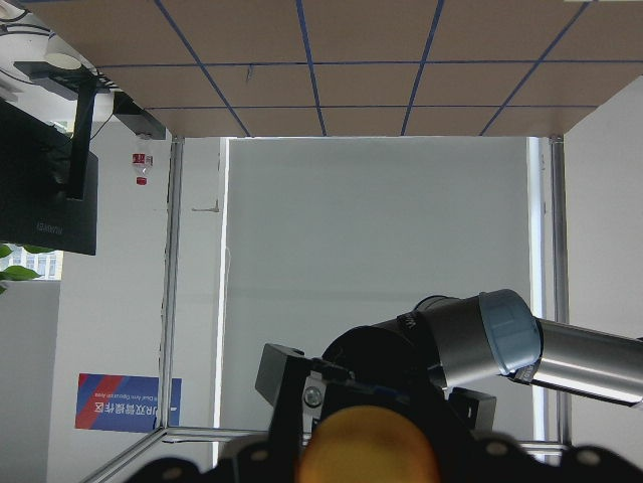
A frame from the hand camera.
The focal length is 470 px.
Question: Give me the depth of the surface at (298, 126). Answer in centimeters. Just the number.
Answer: 138

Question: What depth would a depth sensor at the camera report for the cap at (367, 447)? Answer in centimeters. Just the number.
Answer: 12

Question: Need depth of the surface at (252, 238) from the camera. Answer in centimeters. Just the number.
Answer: 249

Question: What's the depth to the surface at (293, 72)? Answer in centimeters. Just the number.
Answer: 104

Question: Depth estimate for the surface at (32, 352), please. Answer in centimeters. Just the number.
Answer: 261

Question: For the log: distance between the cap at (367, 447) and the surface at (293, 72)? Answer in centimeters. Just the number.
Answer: 102

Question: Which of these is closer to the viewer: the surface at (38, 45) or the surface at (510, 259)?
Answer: surface at (38, 45)

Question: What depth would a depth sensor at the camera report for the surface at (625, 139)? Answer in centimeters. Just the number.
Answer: 221

